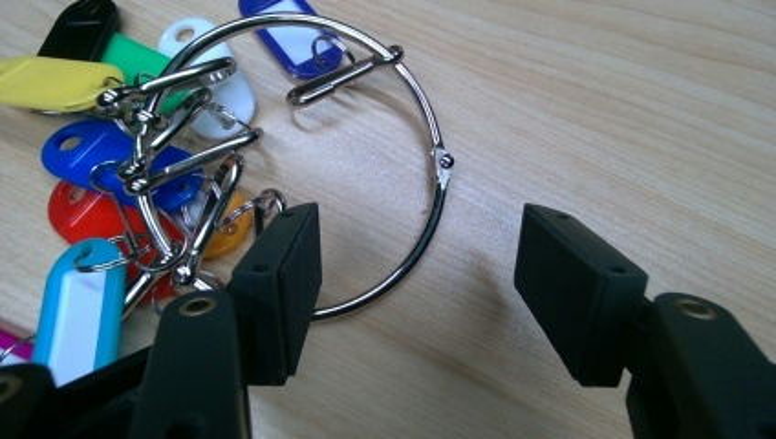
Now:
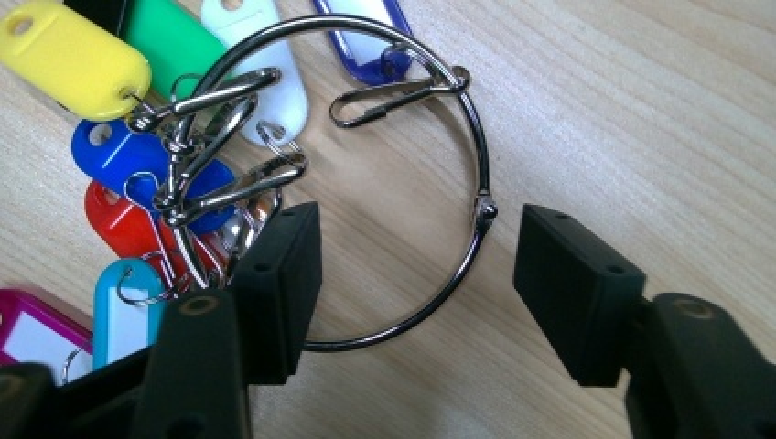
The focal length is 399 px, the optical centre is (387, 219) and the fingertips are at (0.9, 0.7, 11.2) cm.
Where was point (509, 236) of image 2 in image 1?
[470, 190]
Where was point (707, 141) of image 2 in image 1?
[609, 86]
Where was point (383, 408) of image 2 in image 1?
[366, 388]
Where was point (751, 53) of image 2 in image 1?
[614, 23]
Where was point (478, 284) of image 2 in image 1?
[448, 237]
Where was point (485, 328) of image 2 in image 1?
[466, 280]
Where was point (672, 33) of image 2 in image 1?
[548, 17]
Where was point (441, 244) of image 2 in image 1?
[403, 204]
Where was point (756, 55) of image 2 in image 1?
[619, 23]
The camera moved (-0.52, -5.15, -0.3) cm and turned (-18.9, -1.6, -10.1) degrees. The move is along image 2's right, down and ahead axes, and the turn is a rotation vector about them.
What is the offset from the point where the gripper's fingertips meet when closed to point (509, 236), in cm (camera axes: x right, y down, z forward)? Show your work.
In image 1: (470, 190)
Lens distortion: small
With the camera's turn undone = (470, 190) rotated by (18.9, 1.6, 10.1) degrees = (505, 67)
Shift in y = 67 − 236 = -169 px
Pixels from centre = 67 − 219 = -152 px
Depth = (focal length × move down − pixels from centre × move ahead) / shift = (399 × (-5.15) − (-152) × (-0.3)) / (-169) = (-2054.85 − 45.6) / (-169) = -2100.45 / (-169) = 12.4 cm
Right of the camera = (x − centre x) × depth / focal length = (509 − 387) × 12.4 / 399 = 3.8 cm
Down from the camera = (y − centre y) × depth / focal length = (236 − 219) × 12.4 / 399 = 0.5 cm
Offset = (right, down, depth) − fingertips = (3.8, 0.5, 12.4) − (0.9, 0.7, 11.2) = (2.9, -0.2, 1.2) cm
Between the fingers? maybe
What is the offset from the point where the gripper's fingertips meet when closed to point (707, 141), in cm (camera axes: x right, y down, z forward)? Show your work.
In image 1: (609, 86)
Lens distortion: small
With the camera's turn undone = (609, 86) rotated by (18.9, 1.6, 10.1) degrees = (701, -34)
Shift in y = -34 − 141 = -175 px
Pixels from centre = -34 − 219 = -253 px
Depth = (focal length × move down − pixels from centre × move ahead) / shift = (399 × (-5.15) − (-253) × (-0.3)) / (-175) = (-2054.85 − 75.9) / (-175) = -2130.75 / (-175) = 12.2 cm
Right of the camera = (x − centre x) × depth / focal length = (707 − 387) × 12.2 / 399 = 9.8 cm
Down from the camera = (y − centre y) × depth / focal length = (141 − 219) × 12.2 / 399 = -2.4 cm
Offset = (right, down, depth) − fingertips = (9.8, -2.4, 12.2) − (0.9, 0.7, 11.2) = (8.9, -3.1, 1.0) cm
Between the fingers? no
